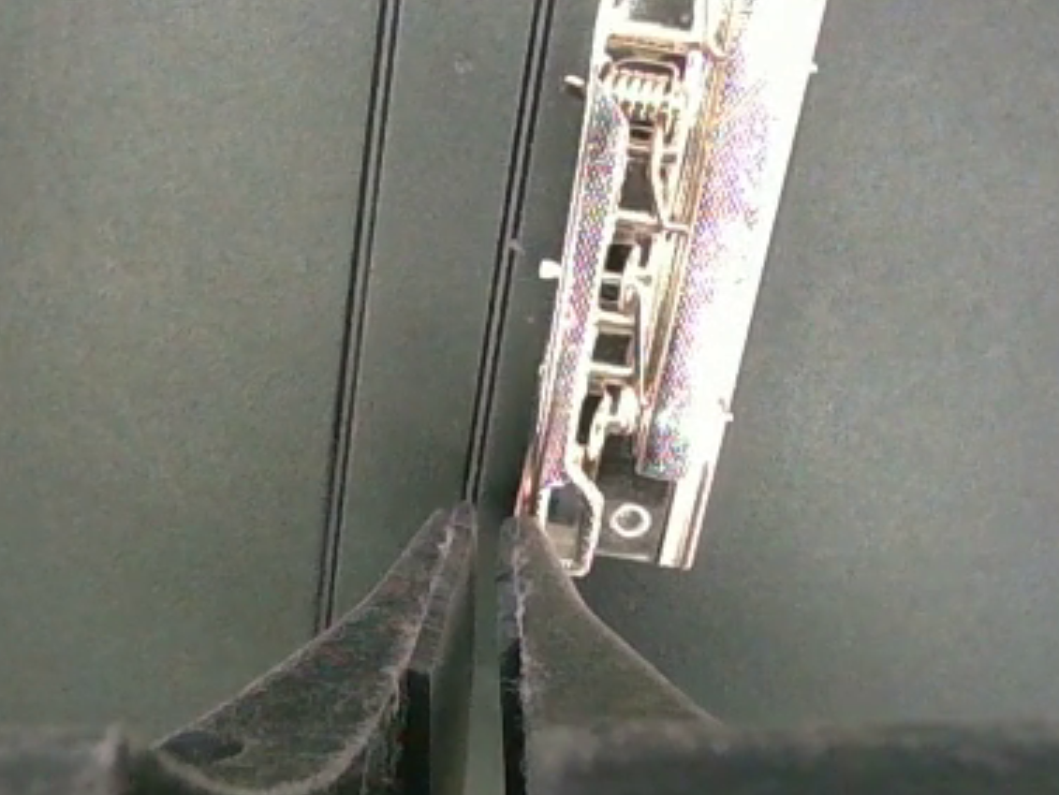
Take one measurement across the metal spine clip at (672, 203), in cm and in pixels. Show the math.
True size ≈ 2.7 cm
Edges: (576, 181), (771, 226)
Apparent size = √((771 − 576)² + (226 − 181)²) = 200 px
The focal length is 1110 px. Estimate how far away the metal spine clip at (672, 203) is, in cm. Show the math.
Distance = focal length × true size / apparent size = 1110 × 2.7 / 200 = 15.0 cm
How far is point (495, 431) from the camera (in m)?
0.16
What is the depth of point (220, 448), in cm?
15.9
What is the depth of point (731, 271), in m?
0.15
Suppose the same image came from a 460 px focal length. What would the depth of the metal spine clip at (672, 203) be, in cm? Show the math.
Distance = focal length × true size / apparent size = 460 × 2.7 / 200 = 6.2 cm
